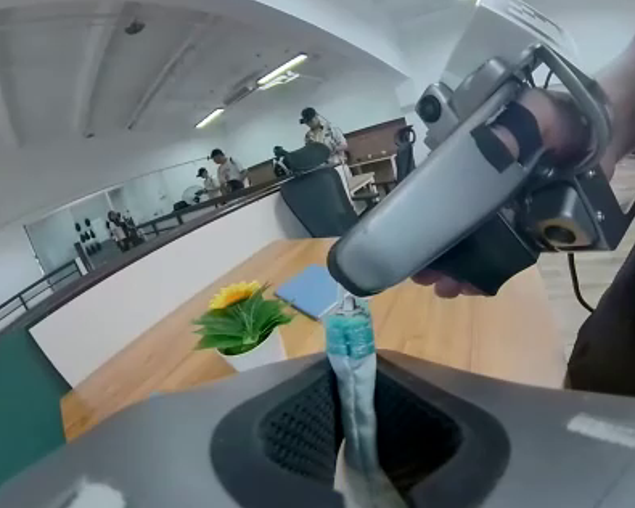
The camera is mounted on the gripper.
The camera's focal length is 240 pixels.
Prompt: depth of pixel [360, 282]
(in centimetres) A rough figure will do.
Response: Looks like 9cm.

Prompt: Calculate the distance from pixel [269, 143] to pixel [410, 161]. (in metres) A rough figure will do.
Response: I'd say 4.13m.

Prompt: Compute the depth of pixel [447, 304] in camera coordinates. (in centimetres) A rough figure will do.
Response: It's 43cm away.

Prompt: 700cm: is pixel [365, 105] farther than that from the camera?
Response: nope

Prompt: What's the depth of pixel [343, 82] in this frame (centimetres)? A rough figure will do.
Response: Looks like 420cm.

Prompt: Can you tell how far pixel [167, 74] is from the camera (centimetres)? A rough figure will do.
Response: Maybe 341cm.

